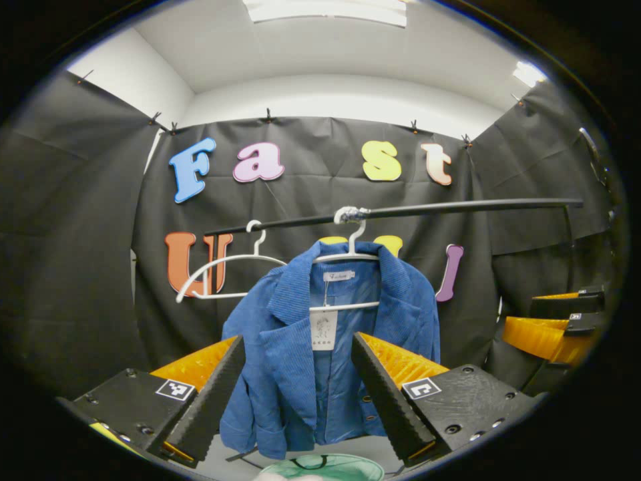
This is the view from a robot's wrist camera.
> How much distance separates the camera from the surface at (185,122)? Roughly is fine.
122 centimeters
> At what distance from the camera does the surface at (325,229) appear? Roughly is fine.
78 centimeters
> camera to the surface at (447,174) distance pls
Roughly is fine.
80 centimeters
